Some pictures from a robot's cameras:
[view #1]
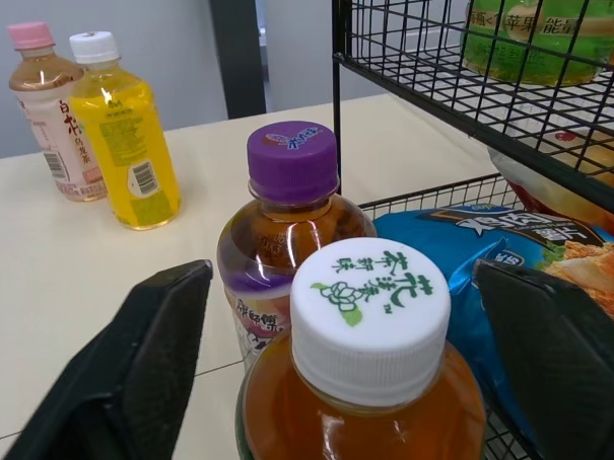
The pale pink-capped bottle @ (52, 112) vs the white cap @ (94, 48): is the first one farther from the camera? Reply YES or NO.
YES

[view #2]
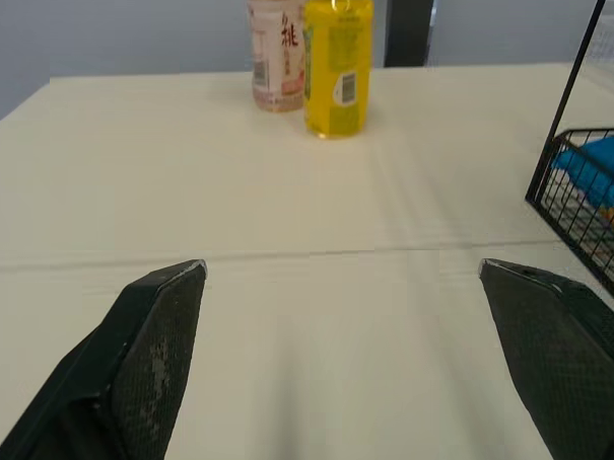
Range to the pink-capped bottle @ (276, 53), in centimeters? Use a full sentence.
Seen from the camera, the pink-capped bottle @ (276, 53) lies at a depth of 40.2 cm.

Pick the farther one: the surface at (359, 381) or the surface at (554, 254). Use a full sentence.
Of the surface at (359, 381) and the surface at (554, 254), the one with the larger depth is the surface at (554, 254).

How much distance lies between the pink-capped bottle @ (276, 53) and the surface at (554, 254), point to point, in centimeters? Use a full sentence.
The straight-line distance between the pink-capped bottle @ (276, 53) and the surface at (554, 254) is 31.0 cm.

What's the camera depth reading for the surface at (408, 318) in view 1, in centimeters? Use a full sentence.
Looking through the camera, the surface at (408, 318) in view 1 is about 6.6 cm away.

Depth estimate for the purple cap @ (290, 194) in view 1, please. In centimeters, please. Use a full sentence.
The camera sees the purple cap @ (290, 194) in view 1 at a depth of 12.4 cm.

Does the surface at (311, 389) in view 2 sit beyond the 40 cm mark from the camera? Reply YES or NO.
NO

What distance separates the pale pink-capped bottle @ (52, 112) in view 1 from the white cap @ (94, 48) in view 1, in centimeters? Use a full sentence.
In the real scene, the pale pink-capped bottle @ (52, 112) in view 1 and the white cap @ (94, 48) in view 1 are separated by 9.6 cm, point to point.

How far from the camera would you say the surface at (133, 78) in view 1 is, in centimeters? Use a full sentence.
The image puts the surface at (133, 78) in view 1 at a depth of 30.6 cm.

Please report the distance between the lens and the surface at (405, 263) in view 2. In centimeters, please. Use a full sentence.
The distance between the camera and the surface at (405, 263) in view 2 comes out to 24.8 cm.

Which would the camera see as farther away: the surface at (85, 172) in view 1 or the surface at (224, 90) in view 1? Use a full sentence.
Between the surface at (85, 172) in view 1 and the surface at (224, 90) in view 1, the one lying at greater depth is the surface at (224, 90) in view 1.

